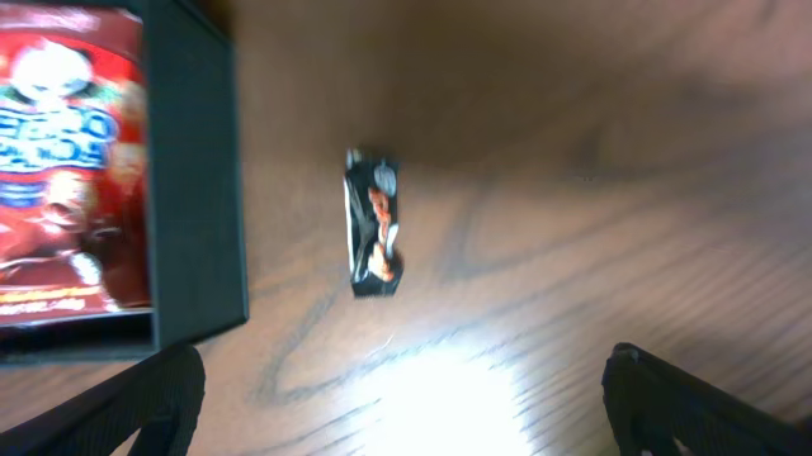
Query: side-to-side offset of the panda biscuit carton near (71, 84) from fingertips
(in inches) Round it. Just the number. Count right as positive.
Result: -6
Query: How much farther forward along the tool axis is the panda biscuit carton than the fingertips, in inches? Round it. Just the number.
Result: 4
Query: You're trying to reach the small dark candy wrapper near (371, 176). Move left or right?
Result: left
Query: How far ahead along the tool axis is the small dark candy wrapper from the TCP, in inches? Round it. Just the number.
Result: 6
